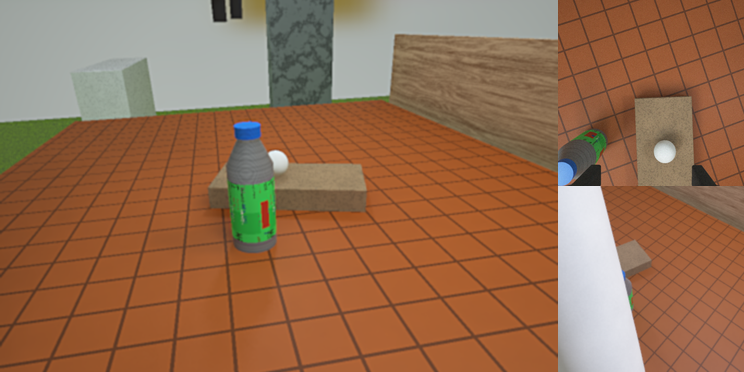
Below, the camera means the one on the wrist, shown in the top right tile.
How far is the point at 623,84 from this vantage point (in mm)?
402

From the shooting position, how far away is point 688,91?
0.405m

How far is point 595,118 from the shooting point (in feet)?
1.315

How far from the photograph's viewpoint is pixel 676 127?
37.0cm

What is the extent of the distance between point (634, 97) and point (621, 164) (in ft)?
0.461

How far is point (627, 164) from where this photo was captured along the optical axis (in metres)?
0.403

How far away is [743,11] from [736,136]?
269 millimetres

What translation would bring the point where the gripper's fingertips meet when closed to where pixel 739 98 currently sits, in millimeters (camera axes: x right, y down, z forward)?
(192, -48, 266)

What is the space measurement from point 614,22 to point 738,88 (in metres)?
0.293

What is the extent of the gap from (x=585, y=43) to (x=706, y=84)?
0.866ft

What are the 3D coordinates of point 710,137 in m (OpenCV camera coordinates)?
(0.127, 0.093, 0.407)

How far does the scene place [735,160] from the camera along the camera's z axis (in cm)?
40.9

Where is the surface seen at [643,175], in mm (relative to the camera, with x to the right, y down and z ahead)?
(-13, 156, 369)

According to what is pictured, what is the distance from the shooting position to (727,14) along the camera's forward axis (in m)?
0.406

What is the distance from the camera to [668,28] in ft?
1.322

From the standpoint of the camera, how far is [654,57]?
0.403 metres

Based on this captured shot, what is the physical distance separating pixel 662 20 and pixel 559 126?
30.0 cm

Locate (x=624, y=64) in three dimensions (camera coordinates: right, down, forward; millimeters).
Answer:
(-53, -58, 401)

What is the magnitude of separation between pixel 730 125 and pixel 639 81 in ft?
0.709
